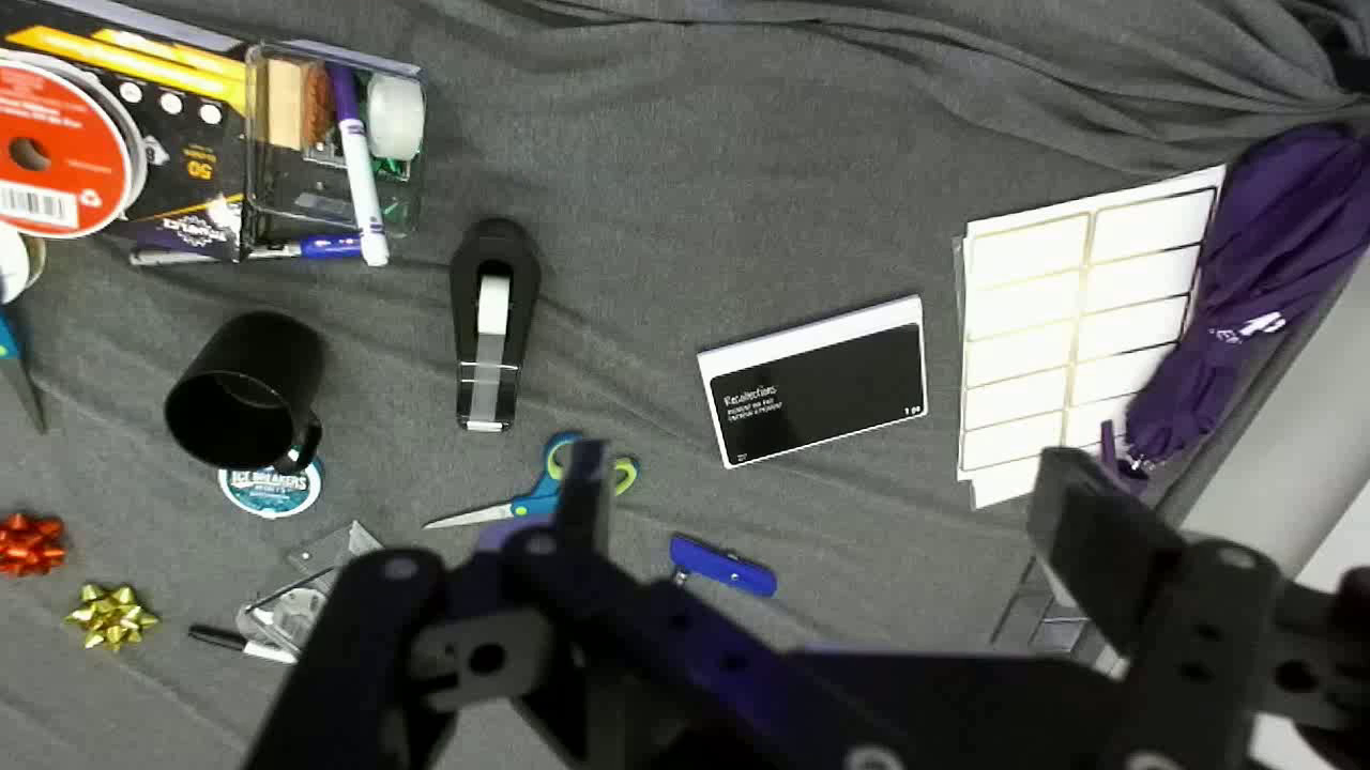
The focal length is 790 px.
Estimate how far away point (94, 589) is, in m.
0.709
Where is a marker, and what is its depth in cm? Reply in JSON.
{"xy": [339, 73], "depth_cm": 49.3}
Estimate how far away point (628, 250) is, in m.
0.615
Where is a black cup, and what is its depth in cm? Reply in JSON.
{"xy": [240, 415], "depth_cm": 57.7}
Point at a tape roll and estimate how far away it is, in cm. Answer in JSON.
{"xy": [392, 92], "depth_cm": 47.7}
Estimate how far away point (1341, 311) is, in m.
0.728
